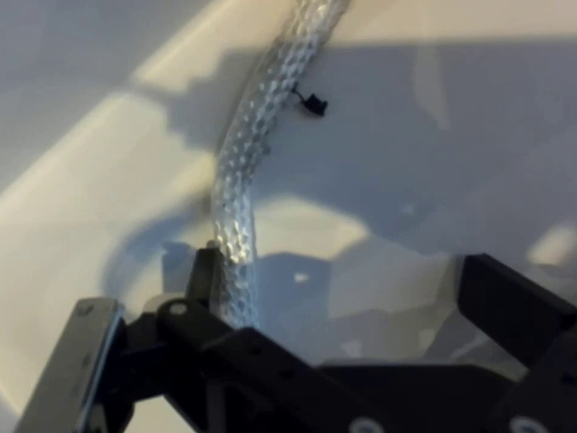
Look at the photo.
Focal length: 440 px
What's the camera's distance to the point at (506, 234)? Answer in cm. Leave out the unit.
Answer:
16.2
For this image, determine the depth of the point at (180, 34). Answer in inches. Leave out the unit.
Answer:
6.2
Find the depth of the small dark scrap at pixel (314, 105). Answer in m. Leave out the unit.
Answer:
0.158
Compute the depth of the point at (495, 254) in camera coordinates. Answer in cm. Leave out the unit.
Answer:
16.3
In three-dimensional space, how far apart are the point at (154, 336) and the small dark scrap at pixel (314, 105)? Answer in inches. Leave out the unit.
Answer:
3.7
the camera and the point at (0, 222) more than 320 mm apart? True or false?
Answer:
false
